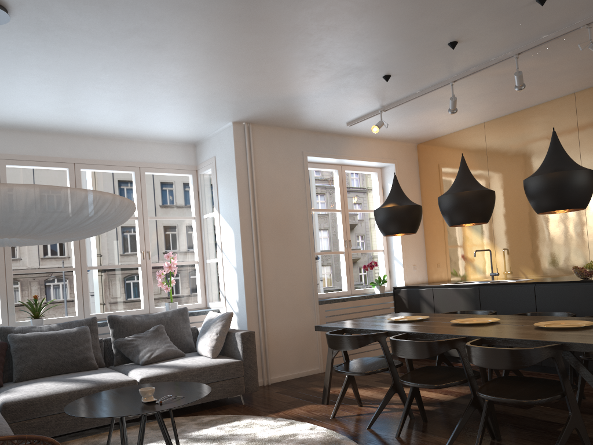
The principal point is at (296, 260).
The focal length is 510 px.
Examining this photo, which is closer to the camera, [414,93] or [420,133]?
[414,93]

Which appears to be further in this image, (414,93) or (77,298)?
(77,298)

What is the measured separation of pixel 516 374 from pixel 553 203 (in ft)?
5.62

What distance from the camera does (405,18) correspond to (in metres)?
3.42

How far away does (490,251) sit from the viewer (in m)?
6.01

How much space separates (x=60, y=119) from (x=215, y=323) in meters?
2.45

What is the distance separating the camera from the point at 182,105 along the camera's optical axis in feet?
15.7

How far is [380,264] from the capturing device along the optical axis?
97.4 ft

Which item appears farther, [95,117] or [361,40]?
[95,117]

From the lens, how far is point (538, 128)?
5614 mm

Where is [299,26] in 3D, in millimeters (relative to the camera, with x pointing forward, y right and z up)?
(3427, 21, 1566)

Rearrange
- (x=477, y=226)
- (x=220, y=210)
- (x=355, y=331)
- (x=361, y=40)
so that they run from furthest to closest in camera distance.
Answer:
(x=477, y=226), (x=220, y=210), (x=355, y=331), (x=361, y=40)

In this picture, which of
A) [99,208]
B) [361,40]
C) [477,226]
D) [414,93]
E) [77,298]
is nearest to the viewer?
[99,208]

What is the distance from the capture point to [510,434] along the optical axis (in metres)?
3.32

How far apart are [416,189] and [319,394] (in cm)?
341

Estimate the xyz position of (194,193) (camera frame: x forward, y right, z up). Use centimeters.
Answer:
(612, -122, 81)

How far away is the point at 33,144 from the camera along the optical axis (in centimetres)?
516

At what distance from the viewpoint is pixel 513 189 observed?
588 cm

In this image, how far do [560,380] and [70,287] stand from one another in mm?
57172

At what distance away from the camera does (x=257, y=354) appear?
17.7 ft

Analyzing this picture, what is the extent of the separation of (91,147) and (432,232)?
171 inches

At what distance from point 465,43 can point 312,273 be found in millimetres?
2882

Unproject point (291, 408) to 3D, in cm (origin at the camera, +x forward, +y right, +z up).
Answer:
(439, -4, -126)
